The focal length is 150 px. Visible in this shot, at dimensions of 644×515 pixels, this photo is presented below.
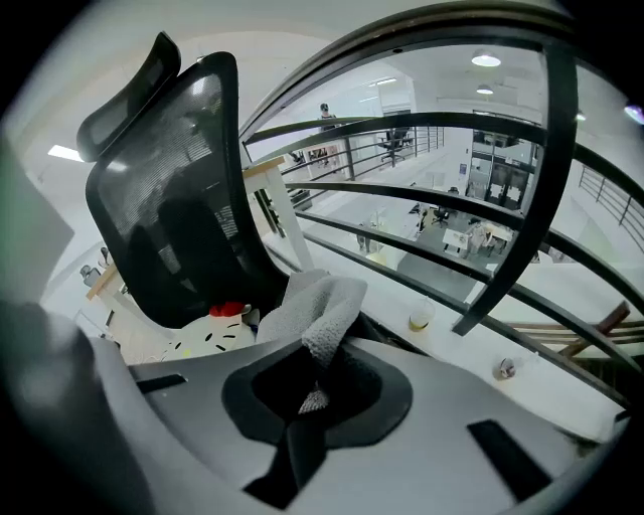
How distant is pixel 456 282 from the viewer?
2.535 metres

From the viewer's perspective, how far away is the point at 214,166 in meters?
0.191

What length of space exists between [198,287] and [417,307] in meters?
0.680

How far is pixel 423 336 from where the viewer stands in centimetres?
52.8

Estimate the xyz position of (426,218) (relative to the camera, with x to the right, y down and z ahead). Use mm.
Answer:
(3301, -1341, 4305)

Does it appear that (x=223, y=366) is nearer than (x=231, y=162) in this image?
Yes

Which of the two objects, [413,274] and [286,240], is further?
[413,274]

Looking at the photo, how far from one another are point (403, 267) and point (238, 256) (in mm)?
3494

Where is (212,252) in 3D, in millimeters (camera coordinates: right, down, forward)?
(-208, -14, 249)

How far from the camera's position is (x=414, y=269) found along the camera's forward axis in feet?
10.019

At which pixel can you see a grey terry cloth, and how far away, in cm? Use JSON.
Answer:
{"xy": [316, 308], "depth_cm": 12.7}

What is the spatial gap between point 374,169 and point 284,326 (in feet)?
9.350

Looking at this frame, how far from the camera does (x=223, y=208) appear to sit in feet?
0.721

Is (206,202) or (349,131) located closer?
(206,202)

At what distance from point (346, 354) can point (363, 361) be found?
13mm

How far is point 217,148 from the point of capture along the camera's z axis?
180 mm

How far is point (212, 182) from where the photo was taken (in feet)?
0.659

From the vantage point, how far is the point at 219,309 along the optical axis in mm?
294
